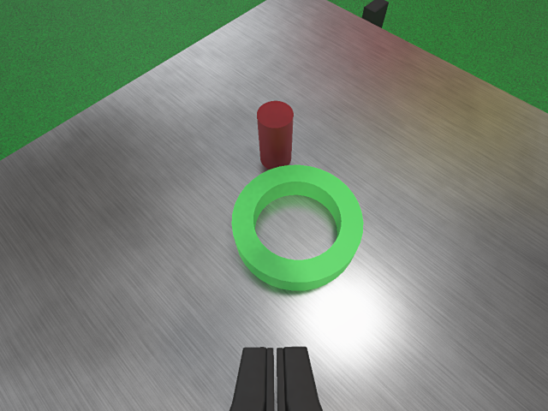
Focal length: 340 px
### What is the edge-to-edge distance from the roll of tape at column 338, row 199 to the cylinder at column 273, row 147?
Around 13 millimeters.

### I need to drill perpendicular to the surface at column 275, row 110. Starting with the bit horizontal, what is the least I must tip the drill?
Around 90°.

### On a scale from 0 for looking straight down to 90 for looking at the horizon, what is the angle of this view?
Around 29°.

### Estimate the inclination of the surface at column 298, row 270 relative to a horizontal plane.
Around 0°.

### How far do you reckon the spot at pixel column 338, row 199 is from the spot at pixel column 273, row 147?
Around 76 millimeters.

